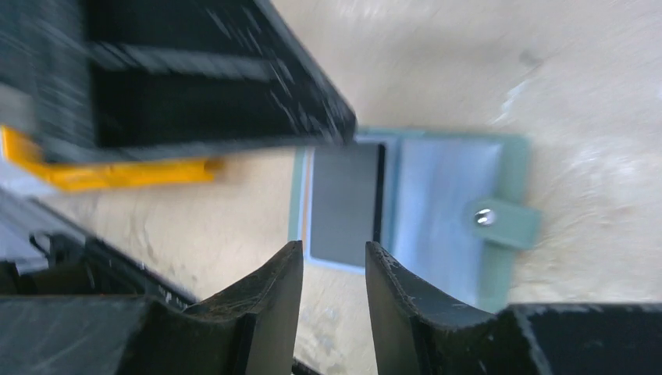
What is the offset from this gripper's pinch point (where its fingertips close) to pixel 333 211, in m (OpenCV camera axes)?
(-0.001, -0.013, 0.094)

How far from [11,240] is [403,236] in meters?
0.65

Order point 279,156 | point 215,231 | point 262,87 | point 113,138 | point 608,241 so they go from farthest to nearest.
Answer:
point 215,231 → point 279,156 → point 608,241 → point 262,87 → point 113,138

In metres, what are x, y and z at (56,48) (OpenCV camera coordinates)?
(-0.055, -0.028, 0.066)

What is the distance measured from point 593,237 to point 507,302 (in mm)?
60

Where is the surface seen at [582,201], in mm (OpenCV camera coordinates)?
(133, 5, 182)

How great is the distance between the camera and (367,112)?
9.33 inches

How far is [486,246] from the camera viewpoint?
20.4cm

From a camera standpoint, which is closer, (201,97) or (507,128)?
(201,97)

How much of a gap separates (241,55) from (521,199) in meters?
0.17

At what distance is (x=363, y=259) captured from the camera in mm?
237

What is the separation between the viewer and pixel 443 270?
0.22 m

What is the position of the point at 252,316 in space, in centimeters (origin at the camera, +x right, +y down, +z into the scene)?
(-1.6, 2.3, 6.4)

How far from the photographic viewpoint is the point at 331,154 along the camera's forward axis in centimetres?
24.0

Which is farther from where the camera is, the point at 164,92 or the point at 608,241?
the point at 608,241

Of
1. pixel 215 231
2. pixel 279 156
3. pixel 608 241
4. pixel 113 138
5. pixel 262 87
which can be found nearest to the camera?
pixel 113 138

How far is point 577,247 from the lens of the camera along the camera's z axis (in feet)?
0.60

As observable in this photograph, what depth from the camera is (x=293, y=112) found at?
0.11m

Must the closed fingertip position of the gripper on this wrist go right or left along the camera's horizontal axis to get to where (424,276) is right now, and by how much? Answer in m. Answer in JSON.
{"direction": "right", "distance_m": 0.059}

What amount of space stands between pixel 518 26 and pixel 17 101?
22.0cm

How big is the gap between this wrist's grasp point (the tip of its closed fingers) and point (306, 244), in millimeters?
114

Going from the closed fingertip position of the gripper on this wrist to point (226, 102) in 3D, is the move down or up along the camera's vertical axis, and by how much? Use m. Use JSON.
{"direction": "up", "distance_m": 0.051}

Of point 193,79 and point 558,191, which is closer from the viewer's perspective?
point 193,79

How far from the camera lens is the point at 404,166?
22.2 centimetres

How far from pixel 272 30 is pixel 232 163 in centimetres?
22.1

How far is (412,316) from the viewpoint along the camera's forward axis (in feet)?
0.21

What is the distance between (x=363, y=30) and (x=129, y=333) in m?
0.24
